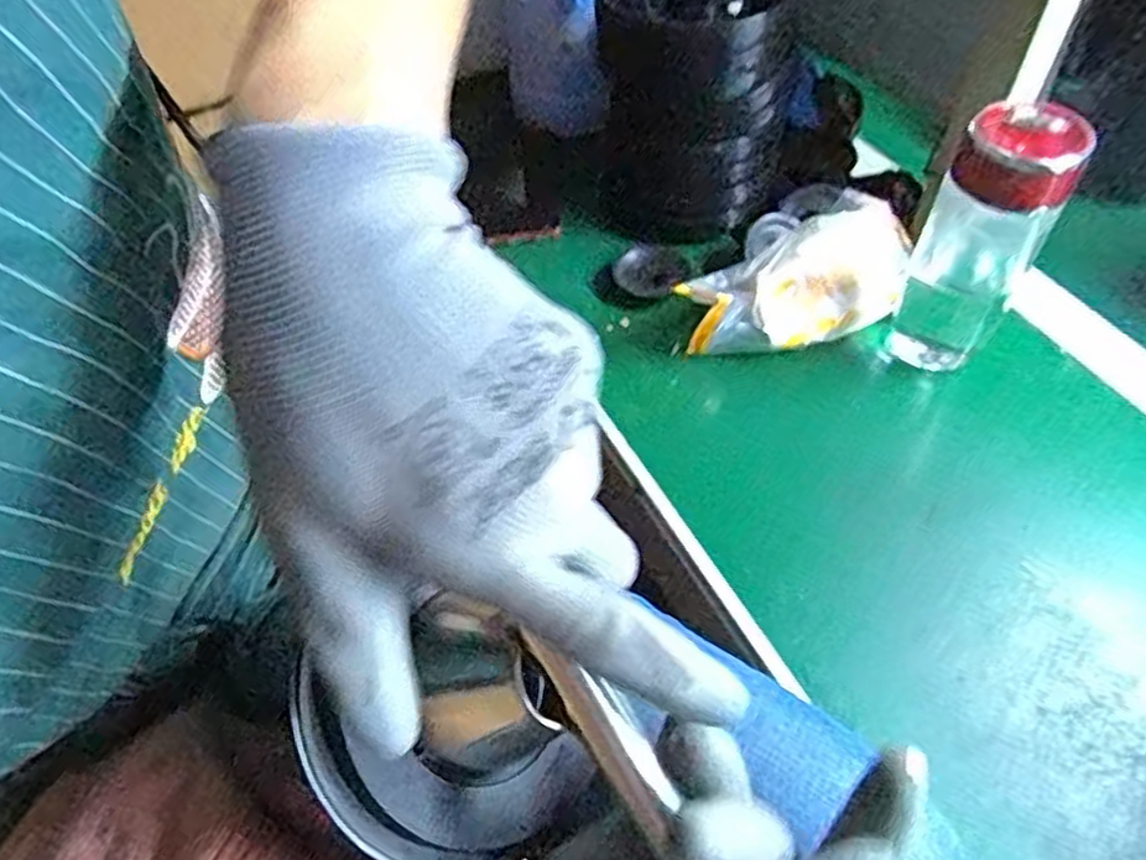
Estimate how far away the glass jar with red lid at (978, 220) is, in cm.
54.2
